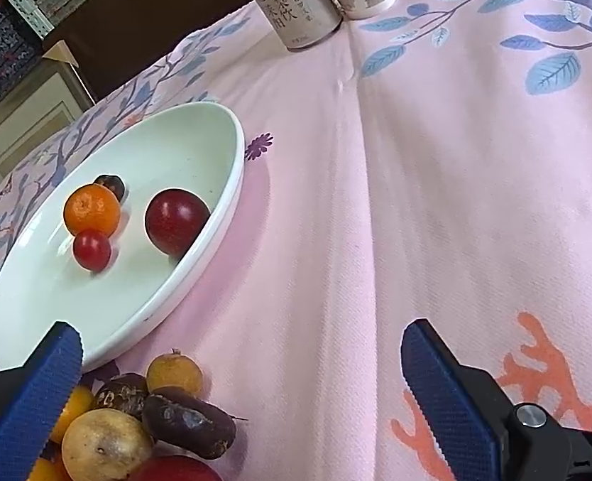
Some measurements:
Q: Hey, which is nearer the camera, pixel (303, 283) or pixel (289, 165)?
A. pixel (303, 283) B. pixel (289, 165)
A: A
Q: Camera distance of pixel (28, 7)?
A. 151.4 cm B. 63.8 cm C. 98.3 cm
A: C
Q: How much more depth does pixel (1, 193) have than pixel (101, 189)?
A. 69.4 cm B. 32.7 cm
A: B
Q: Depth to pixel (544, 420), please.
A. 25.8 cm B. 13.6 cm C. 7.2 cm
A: C
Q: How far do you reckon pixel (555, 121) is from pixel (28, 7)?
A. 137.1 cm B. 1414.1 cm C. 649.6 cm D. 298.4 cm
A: A
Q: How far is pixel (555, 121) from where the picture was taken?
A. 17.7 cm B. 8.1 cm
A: A
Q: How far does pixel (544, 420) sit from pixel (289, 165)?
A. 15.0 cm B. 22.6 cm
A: B
